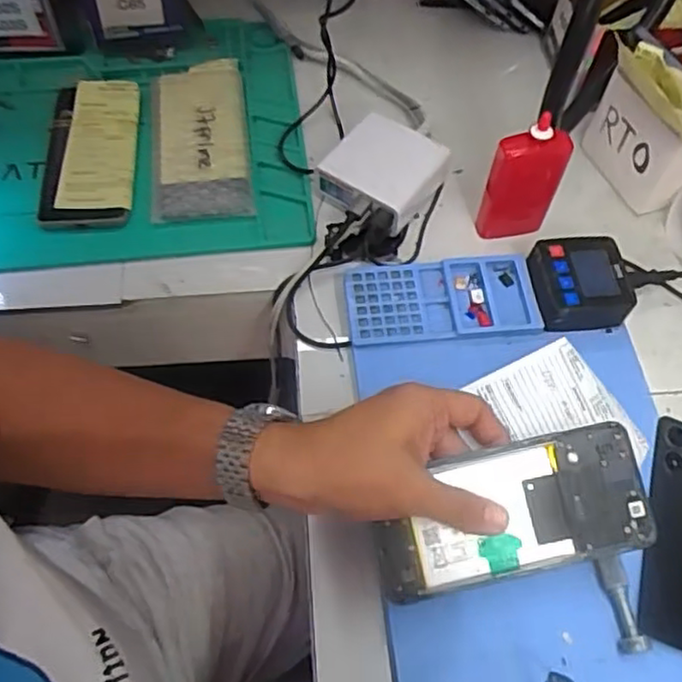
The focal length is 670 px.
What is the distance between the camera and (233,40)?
700 mm

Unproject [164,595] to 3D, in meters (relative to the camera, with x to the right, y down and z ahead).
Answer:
(-0.153, 0.219, 0.580)

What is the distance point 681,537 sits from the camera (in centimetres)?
45.7

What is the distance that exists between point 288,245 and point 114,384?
0.21 metres

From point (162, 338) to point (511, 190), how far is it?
0.33 metres

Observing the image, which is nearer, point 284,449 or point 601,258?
point 284,449

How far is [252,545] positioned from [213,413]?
26.5cm

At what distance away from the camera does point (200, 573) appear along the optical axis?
600 millimetres

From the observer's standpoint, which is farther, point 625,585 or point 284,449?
point 625,585

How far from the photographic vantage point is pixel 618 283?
1.708 ft

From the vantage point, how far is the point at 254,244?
574 mm

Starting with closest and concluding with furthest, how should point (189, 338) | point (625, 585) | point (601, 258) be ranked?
point (625, 585) → point (601, 258) → point (189, 338)

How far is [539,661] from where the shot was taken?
0.42m

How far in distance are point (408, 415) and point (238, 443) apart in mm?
99

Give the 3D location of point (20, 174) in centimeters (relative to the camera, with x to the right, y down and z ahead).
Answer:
(-29.1, -15.1, 60.8)

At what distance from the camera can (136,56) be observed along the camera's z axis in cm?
68.3

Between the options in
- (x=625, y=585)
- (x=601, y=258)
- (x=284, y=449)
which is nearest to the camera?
(x=284, y=449)

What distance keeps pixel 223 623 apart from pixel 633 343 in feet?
1.39

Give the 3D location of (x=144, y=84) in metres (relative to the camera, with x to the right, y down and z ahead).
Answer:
(-0.196, -0.255, 0.665)

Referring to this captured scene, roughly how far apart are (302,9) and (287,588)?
608 mm

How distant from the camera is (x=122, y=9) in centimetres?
65.1

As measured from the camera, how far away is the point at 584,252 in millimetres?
526

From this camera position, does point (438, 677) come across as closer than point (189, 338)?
Yes
